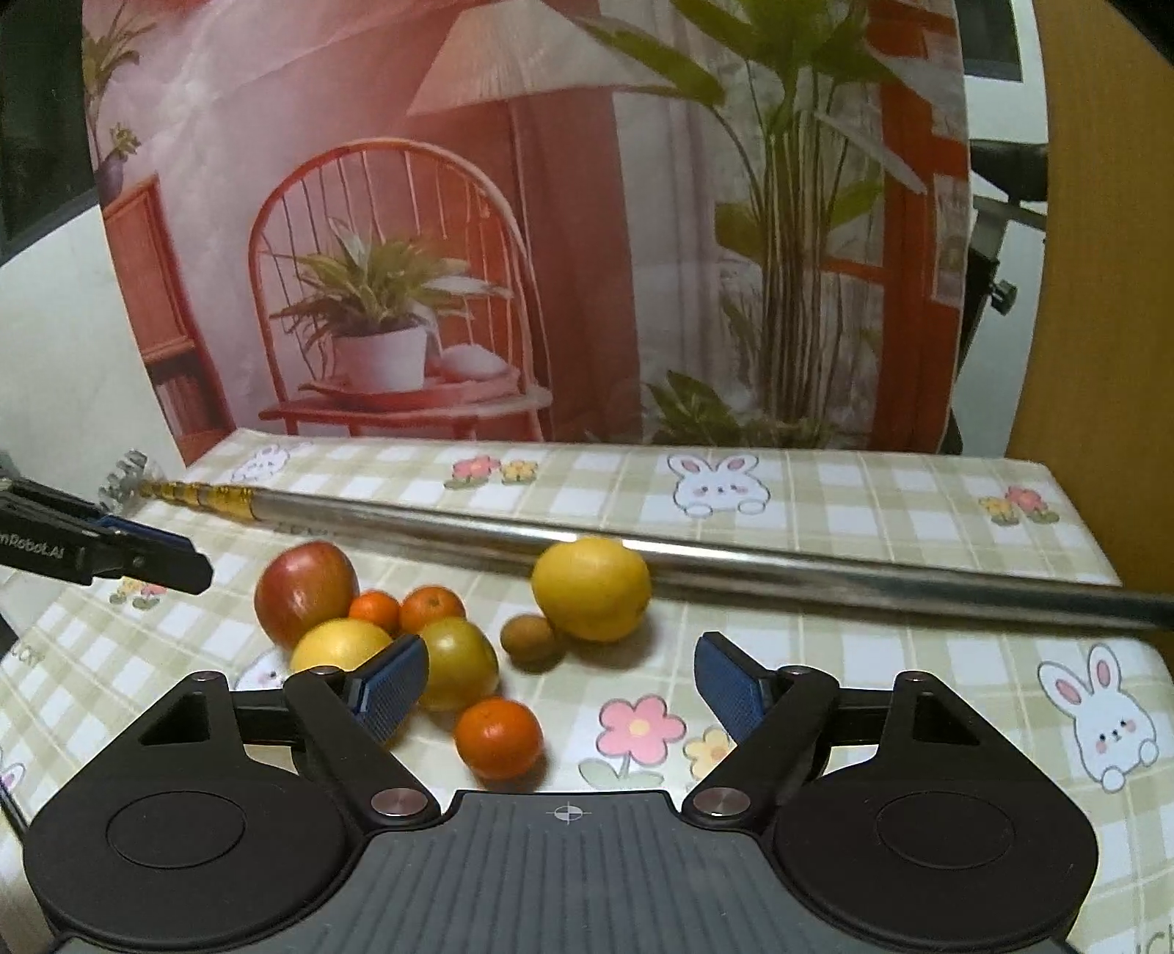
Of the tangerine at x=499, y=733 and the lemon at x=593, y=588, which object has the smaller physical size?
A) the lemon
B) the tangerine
B
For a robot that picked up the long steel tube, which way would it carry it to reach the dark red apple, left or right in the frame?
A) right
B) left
B
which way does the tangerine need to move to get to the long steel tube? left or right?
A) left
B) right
B
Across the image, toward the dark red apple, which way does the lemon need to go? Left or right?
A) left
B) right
A
